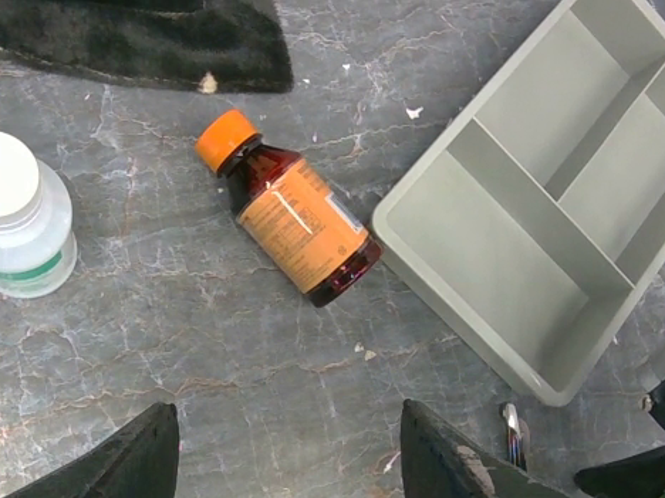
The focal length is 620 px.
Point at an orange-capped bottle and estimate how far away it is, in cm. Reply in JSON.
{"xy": [292, 214], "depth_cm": 28.0}
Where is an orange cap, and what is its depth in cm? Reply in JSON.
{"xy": [233, 129], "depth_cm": 28.3}
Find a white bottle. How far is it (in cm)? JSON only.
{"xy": [3, 197], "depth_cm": 19.3}
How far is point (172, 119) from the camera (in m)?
0.31
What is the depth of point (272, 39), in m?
0.32
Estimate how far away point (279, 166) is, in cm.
28.1
